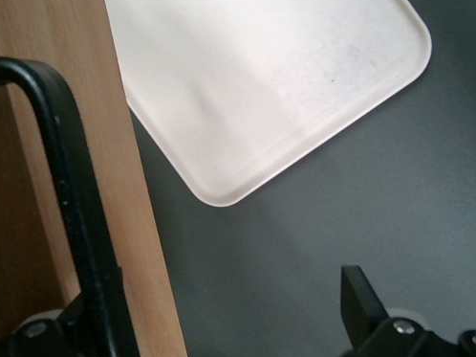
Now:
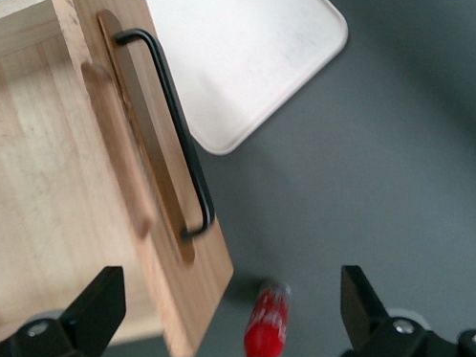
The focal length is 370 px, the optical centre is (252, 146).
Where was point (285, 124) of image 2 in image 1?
[315, 177]
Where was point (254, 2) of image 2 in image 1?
out of view
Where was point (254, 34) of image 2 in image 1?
[286, 40]
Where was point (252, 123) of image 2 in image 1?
[267, 170]
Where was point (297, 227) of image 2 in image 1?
[313, 318]
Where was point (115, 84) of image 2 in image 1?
out of view
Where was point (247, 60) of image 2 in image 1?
[270, 77]
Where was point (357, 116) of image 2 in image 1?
[423, 180]
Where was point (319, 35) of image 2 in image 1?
[385, 54]
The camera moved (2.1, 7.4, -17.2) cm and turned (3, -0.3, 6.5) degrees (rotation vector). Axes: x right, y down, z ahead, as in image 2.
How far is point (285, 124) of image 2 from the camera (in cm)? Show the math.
Match in image 1: (315, 177)
Lens distortion: small
Corrected for the turn = (315, 177) rotated by (-3, 0.3, -6.5) degrees = (322, 189)
Shift in y = 189 - 124 = 65 px
Pixels from centre = 189 - 146 = 43 px
Depth = (focal length * move down - pixels from centre * move ahead) / shift = (370 * 7.4 - 43 * (-17.2)) / 65 = (2738 - (-739.6)) / 65 = 3477.6 / 65 = 53.5 cm
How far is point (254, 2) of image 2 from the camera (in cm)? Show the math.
Match in image 1: out of view, so can't triangulate
Depth ≈ 51.8 cm
